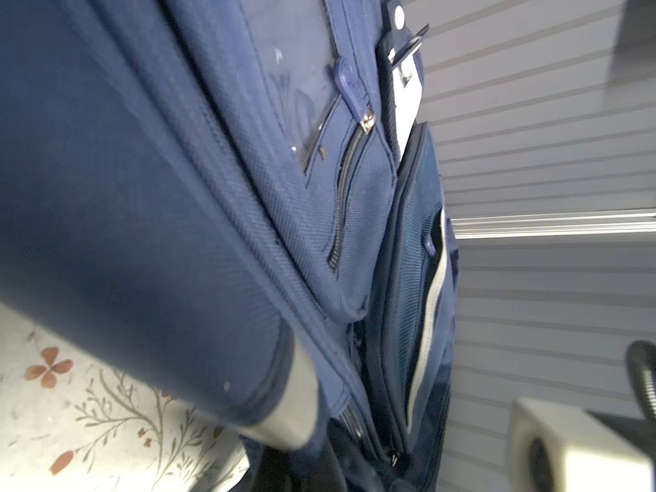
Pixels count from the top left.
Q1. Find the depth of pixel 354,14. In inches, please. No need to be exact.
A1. 7 in, roughly.

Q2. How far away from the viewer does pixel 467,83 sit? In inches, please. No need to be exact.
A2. Estimated at 21 in.

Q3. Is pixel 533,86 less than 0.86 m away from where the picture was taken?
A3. yes

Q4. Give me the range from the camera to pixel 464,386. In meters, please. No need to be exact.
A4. About 0.76 m.

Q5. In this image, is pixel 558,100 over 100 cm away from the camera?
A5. no

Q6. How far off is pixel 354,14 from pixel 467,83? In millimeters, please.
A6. ~439 mm

